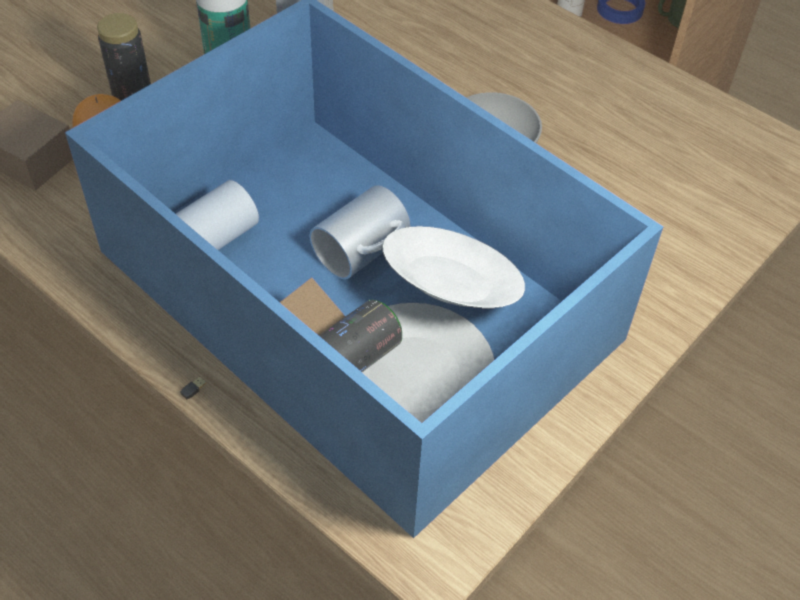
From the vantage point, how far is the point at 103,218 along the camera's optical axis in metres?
1.35

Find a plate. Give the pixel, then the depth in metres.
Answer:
[453, 267], 1.364 metres

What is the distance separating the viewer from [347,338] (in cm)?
121.3

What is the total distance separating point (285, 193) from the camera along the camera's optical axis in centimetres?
151.6

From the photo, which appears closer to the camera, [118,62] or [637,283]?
[637,283]

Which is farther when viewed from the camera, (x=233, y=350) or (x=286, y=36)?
(x=286, y=36)

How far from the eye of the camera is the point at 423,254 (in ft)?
4.49

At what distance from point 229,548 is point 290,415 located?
2.776 ft

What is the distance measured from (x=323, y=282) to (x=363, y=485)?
12.57 inches

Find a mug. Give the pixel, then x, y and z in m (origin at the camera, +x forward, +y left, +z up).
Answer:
(358, 231), at (1.373, 0.054, 0.090)

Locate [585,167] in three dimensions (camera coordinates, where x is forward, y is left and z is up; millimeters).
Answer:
(1571, -278, 199)

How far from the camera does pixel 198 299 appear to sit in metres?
1.26

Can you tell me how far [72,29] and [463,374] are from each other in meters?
0.93

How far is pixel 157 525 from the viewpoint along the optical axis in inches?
80.09

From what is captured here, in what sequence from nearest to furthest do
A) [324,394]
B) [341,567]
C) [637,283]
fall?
1. [324,394]
2. [637,283]
3. [341,567]

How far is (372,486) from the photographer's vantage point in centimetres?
119.3

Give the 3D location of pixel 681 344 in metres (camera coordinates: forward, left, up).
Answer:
(1.372, -0.368, -0.058)

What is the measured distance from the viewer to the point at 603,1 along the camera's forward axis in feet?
7.60

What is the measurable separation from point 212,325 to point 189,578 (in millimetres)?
864
